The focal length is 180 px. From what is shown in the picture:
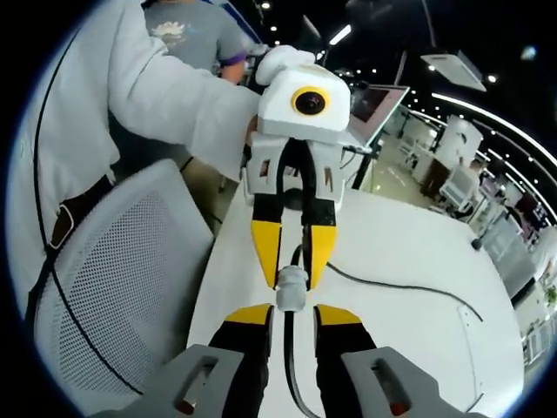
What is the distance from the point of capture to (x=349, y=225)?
1.422 feet

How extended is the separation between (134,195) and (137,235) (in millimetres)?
52

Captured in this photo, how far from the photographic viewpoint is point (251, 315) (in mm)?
87

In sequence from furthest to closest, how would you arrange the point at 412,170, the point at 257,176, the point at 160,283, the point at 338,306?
1. the point at 412,170
2. the point at 338,306
3. the point at 160,283
4. the point at 257,176

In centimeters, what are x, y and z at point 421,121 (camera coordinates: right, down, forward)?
(374.1, -263.5, 355.4)

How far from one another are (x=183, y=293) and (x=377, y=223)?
1.580 ft

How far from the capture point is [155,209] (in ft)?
0.699

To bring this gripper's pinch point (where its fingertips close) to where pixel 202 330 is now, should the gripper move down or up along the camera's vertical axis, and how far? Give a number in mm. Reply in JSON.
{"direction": "down", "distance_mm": 91}

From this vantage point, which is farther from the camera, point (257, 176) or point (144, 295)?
point (144, 295)

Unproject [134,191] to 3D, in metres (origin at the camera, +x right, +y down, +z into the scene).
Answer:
(-0.195, -0.034, 0.179)

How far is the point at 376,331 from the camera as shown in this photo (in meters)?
0.235

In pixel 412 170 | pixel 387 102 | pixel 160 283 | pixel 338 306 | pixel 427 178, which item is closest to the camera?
pixel 160 283

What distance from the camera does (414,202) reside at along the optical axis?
2433 millimetres

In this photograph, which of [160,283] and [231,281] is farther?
[231,281]

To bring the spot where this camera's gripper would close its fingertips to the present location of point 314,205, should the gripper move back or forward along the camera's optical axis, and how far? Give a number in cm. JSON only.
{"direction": "forward", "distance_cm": 2.4}

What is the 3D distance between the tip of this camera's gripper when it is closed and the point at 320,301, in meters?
0.170

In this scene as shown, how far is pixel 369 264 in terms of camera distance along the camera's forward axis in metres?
0.350

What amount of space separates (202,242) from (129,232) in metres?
0.144

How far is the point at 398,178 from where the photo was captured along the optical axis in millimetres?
3040

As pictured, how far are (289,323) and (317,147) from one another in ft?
0.457

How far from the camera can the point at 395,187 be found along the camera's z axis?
2.675 meters

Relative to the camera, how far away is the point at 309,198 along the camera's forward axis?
153 mm

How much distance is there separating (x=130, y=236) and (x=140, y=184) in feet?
0.228

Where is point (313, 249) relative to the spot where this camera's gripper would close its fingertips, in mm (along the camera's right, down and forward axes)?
(19, -36, 20)

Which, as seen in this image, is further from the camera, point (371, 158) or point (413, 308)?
point (371, 158)

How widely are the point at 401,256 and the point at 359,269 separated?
5.83 inches

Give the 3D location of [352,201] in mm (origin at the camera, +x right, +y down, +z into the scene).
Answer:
(196, -46, 523)
